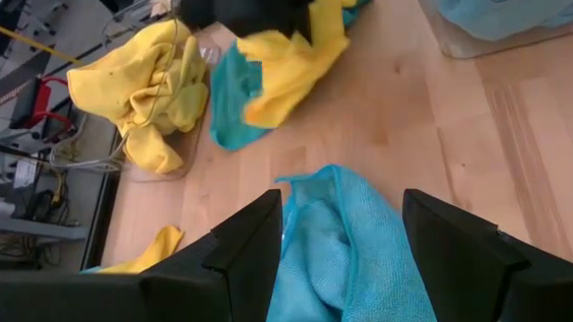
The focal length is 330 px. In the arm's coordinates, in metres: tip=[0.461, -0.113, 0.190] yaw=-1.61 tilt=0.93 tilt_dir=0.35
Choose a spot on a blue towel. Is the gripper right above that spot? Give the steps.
Blue towel: at (347, 284)
Where the gripper would land: (435, 276)
Offset right in the image ≈ -0.059 m
Offset up in the image ≈ -0.007 m
Image right, in the arm's axes = (cos(yaw), sin(yaw)) = (cos(-1.61), sin(-1.61)) = (-0.039, -0.999)
Image up, in the arm's axes = (-sin(yaw), cos(yaw)) = (0.999, -0.039)
Move = offset right · image right + offset up · image up = -0.059 · (-0.039, -0.999) + (-0.007) · (0.999, -0.039) = (-0.005, 0.059) m
New position = tip + move = (0.461, -0.113) + (-0.005, 0.059) = (0.456, -0.054) m
Length of the move = √((-0.005)² + 0.059²) = 0.059 m
Lined up (within 0.02 m)? 0.059 ≥ 0.02, so no
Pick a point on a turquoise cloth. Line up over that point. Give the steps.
Turquoise cloth: at (237, 72)
Where the gripper would land: (435, 276)
Offset right in the image ≈ -0.213 m
Offset up in the image ≈ 0.275 m
Image right, in the arm's axes = (cos(yaw), sin(yaw)) = (cos(-1.61), sin(-1.61)) = (-0.039, -0.999)
Image up, in the arm's axes = (-sin(yaw), cos(yaw)) = (0.999, -0.039)
Move = offset right · image right + offset up · image up = -0.213 · (-0.039, -0.999) + 0.275 · (0.999, -0.039) = (0.283, 0.202) m
New position = tip + move = (0.461, -0.113) + (0.283, 0.202) = (0.744, 0.089) m
Length of the move = √(0.283² + 0.202²) = 0.348 m
Already lined up (within 0.02 m)? 0.348 ≥ 0.02, so no
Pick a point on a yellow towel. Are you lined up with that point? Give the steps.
Yellow towel: at (170, 237)
Where the gripper would land: (435, 276)
Offset right in the image ≈ -0.314 m
Offset up in the image ≈ 0.065 m
Image right, in the arm's axes = (cos(yaw), sin(yaw)) = (cos(-1.61), sin(-1.61)) = (-0.039, -0.999)
Image up, in the arm's axes = (-sin(yaw), cos(yaw)) = (0.999, -0.039)
Move = offset right · image right + offset up · image up = -0.314 · (-0.039, -0.999) + 0.065 · (0.999, -0.039) = (0.077, 0.311) m
New position = tip + move = (0.461, -0.113) + (0.077, 0.311) = (0.538, 0.198) m
Length of the move = √(0.077² + 0.311²) = 0.320 m
Lined up (within 0.02 m)? 0.320 ≥ 0.02, so no
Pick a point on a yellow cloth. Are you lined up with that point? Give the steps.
Yellow cloth: at (118, 91)
Where the gripper would land: (435, 276)
Offset right in the image ≈ -0.335 m
Offset up in the image ≈ 0.230 m
Image right, in the arm's axes = (cos(yaw), sin(yaw)) = (cos(-1.61), sin(-1.61)) = (-0.039, -0.999)
Image up, in the arm's axes = (-sin(yaw), cos(yaw)) = (0.999, -0.039)
Move = offset right · image right + offset up · image up = -0.335 · (-0.039, -0.999) + 0.230 · (0.999, -0.039) = (0.243, 0.326) m
New position = tip + move = (0.461, -0.113) + (0.243, 0.326) = (0.704, 0.213) m
Length of the move = √(0.243² + 0.326²) = 0.407 m
Lined up (within 0.02 m)? 0.407 ≥ 0.02, so no
